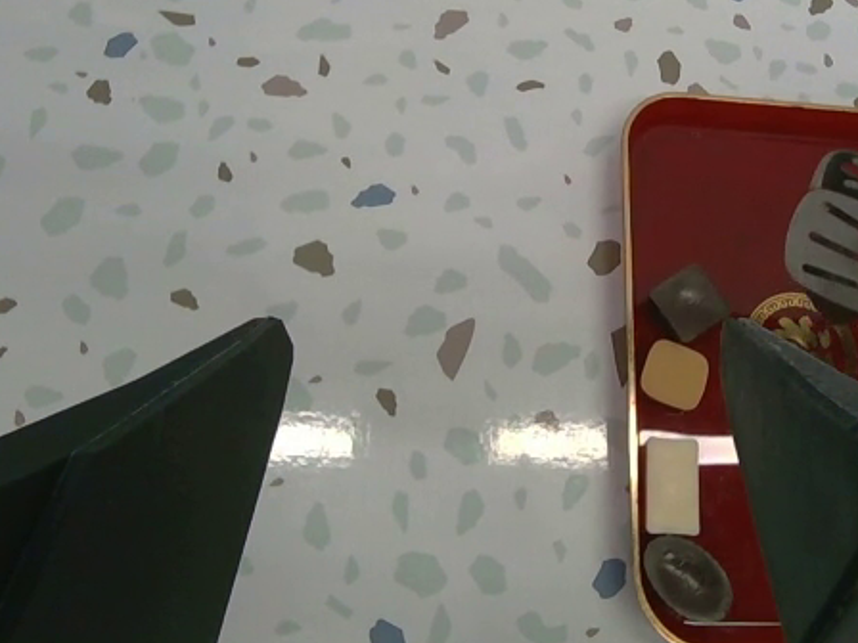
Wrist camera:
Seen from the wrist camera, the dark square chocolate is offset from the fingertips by 7.3cm to the right.
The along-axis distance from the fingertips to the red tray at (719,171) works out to 18.2cm.
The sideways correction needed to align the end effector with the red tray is 9.7cm to the right.
